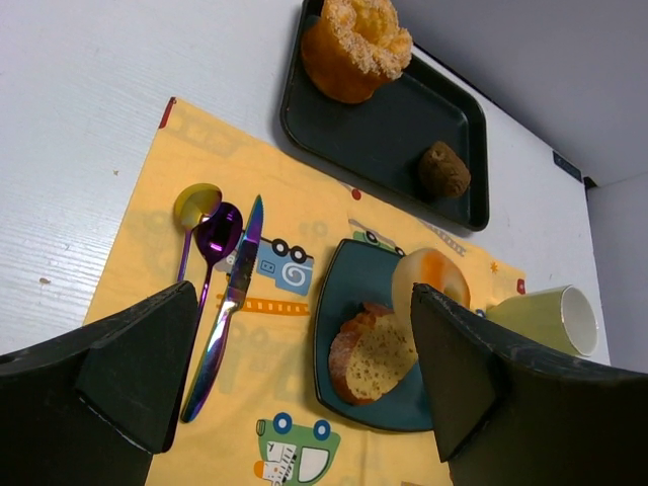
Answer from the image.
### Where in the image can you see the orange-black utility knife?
Not in the image

### How far does the camera sit from the spot at (x=433, y=442)? Use metres.
0.439

### how far is it the spot at (x=79, y=89) to the plate at (x=344, y=294)
Use metres.
0.306

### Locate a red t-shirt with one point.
Not visible

### Where in the image do you see a knife, and how far from the camera (in metres)?
(x=231, y=305), 0.359 m

